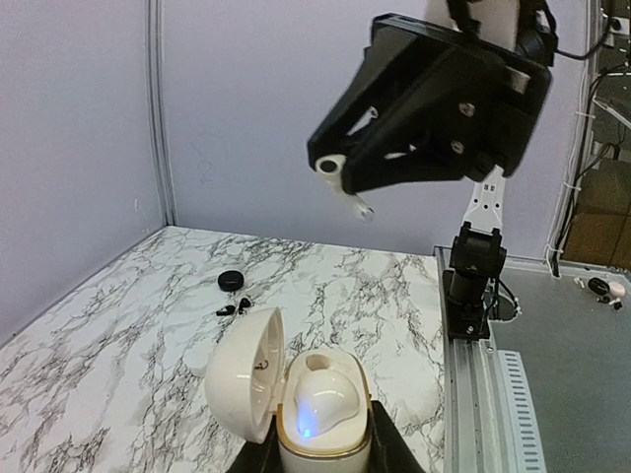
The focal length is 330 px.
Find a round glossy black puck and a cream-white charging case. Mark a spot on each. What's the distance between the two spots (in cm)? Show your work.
Round glossy black puck: pixel (231, 280), depth: about 58.5 cm
Cream-white charging case: pixel (318, 399), depth: about 6.8 cm
Gap in the image plane: about 16.6 cm
Depth gap = 58.5 - 6.8 = 51.7 cm
Straight-line distance = sqrt(gap in the image plane^2 + depth gap^2) = sqrt(16.6^2 + 51.7^2) = 54.3 cm
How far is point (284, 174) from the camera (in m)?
0.772
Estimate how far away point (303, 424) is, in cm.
6.5
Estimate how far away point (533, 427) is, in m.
0.310
